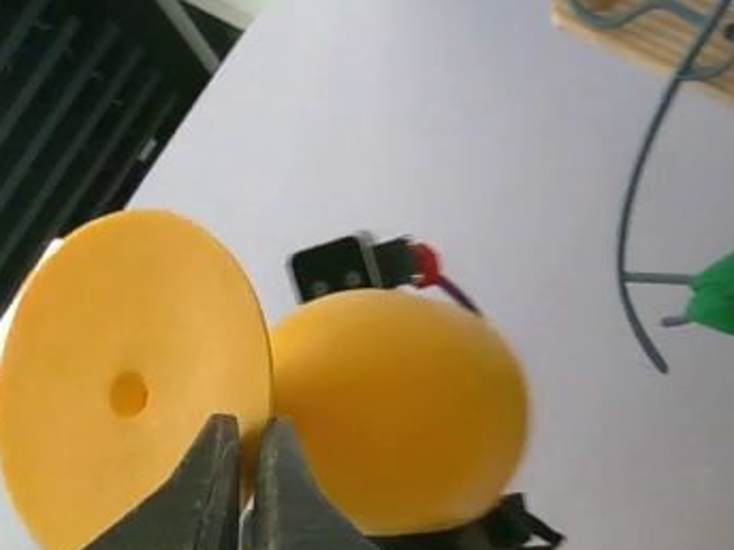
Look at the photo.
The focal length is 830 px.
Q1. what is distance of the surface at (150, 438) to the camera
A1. 0.150 m

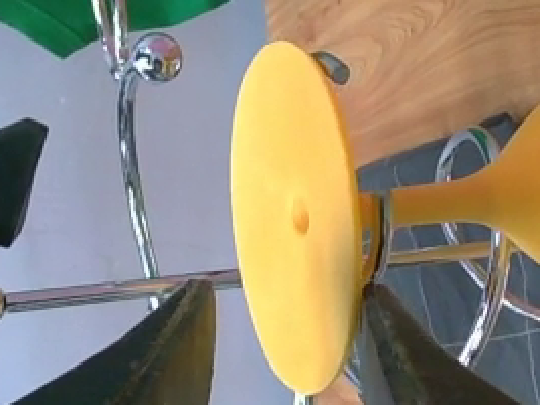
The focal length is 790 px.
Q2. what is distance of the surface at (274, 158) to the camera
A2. 0.176 m

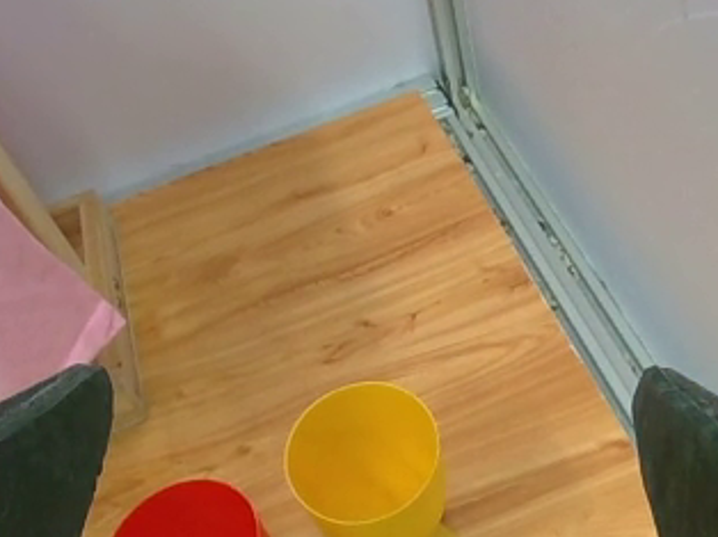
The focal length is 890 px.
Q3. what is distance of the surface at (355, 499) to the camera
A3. 0.531 m

